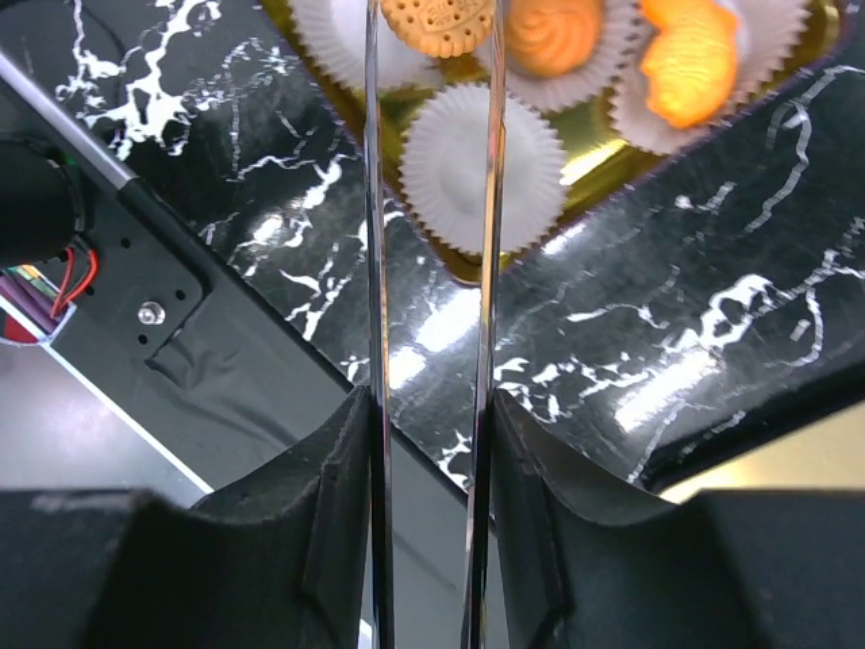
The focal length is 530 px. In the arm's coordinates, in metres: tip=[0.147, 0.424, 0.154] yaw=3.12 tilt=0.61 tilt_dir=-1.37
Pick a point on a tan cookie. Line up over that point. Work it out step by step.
Tan cookie: pixel (439, 27)
Where the gripper would land: (473, 293)
Error right in the image ≈ -0.009 m
Error up in the image ≈ 0.114 m
Image right, in the arm's axes = (cos(yaw), sin(yaw)) = (cos(3.12), sin(3.12)) = (-1.000, 0.022)
Image up, in the arm's axes = (-sin(yaw), cos(yaw)) = (-0.022, -1.000)
Move = error right × image right + error up × image up = -0.009 × (-1.000, 0.022) + 0.114 × (-0.022, -1.000) = (0.006, -0.114) m
New position = tip + move = (0.147, 0.424) + (0.006, -0.114) = (0.153, 0.310) m
Distance to move = √(0.006² + (-0.114)²) = 0.114 m
Lined up before moving (within 0.02 m)? 0.114 ≥ 0.02, so no
